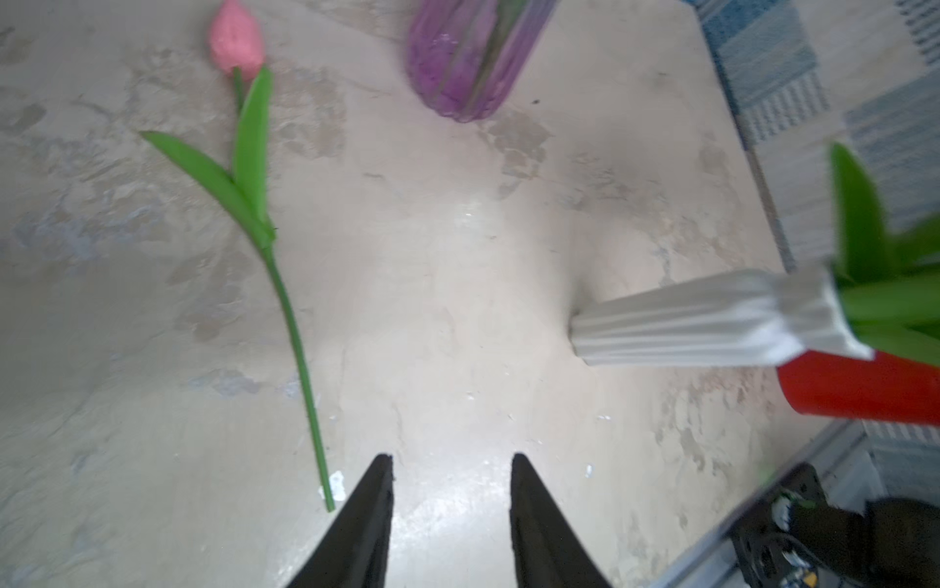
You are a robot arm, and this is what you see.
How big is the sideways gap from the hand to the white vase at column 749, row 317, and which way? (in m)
0.178 m right
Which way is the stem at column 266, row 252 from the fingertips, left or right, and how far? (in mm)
131 mm left
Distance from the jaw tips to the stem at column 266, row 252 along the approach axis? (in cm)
15.2 cm
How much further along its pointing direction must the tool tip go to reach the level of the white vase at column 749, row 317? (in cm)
10.7 cm
